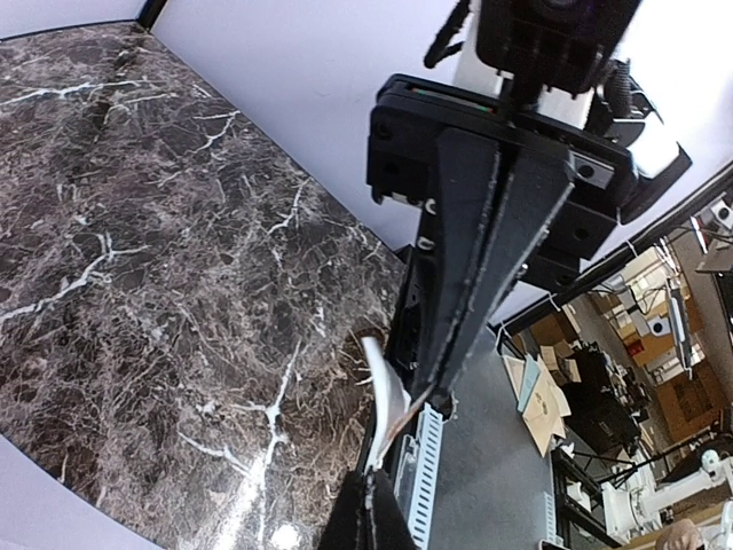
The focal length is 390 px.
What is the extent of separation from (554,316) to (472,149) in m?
3.760

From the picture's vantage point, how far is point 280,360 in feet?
1.321

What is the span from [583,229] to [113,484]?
1.078ft

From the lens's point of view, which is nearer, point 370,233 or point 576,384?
point 370,233

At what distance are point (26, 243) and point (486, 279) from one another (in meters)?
0.361

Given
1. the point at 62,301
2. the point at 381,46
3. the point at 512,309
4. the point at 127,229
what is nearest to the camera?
the point at 62,301

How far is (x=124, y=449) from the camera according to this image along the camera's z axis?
0.794 ft

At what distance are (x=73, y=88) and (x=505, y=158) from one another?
0.528 m

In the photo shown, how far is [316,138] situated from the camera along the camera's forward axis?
0.691 m

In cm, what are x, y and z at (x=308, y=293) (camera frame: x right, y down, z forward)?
(-6.0, 2.2, 49.3)

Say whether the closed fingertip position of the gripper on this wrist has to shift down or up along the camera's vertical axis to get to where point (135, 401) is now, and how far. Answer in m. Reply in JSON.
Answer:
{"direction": "down", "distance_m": 0.046}

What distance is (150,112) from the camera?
460mm

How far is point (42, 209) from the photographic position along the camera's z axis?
28.5cm

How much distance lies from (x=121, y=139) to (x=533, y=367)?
93.3 centimetres

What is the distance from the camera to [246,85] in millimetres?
664

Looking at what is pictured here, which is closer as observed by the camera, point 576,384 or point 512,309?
point 512,309

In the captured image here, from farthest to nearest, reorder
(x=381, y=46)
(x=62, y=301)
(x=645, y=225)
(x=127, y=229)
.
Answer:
1. (x=645, y=225)
2. (x=381, y=46)
3. (x=127, y=229)
4. (x=62, y=301)

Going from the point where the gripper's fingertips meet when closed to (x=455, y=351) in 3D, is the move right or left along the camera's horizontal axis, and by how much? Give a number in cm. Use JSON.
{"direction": "right", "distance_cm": 2.3}

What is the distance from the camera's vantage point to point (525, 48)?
0.291 ft

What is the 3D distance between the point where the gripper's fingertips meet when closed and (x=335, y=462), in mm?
314

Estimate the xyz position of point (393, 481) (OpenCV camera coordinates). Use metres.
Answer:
(0.042, 0.233, 0.405)

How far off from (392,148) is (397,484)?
39.3cm

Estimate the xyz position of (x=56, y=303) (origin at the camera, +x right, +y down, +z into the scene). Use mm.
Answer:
(-248, 22, 260)

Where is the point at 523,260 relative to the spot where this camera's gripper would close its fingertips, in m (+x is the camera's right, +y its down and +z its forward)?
(0.045, -0.059, 0.012)

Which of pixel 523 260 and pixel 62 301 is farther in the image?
pixel 62 301

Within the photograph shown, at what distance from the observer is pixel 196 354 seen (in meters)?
0.337

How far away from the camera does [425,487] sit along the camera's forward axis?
432 mm
